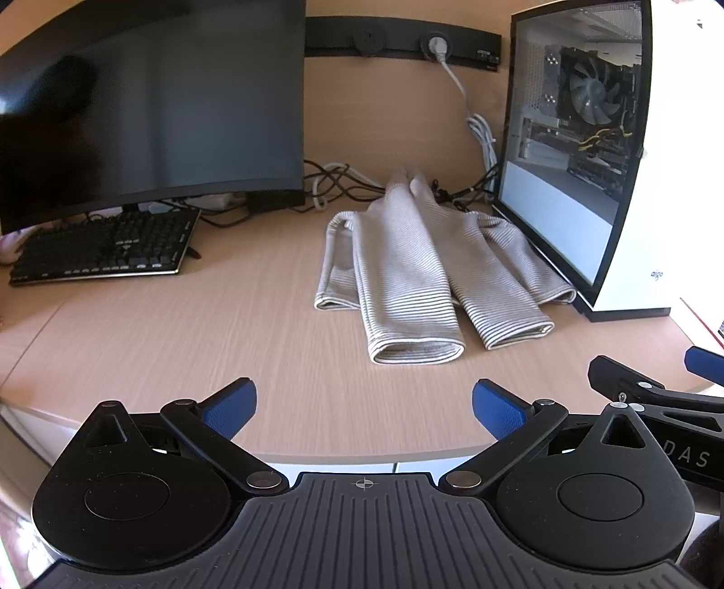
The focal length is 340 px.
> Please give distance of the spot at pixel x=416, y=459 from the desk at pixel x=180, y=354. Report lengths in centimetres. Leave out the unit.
26.4
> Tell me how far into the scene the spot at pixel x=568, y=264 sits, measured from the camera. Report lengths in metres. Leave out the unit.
0.450
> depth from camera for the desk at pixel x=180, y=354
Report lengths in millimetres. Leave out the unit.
334
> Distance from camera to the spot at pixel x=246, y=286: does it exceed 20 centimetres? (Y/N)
Y.
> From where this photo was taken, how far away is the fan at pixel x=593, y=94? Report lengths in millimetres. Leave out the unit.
327
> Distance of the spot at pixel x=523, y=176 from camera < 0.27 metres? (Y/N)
N.
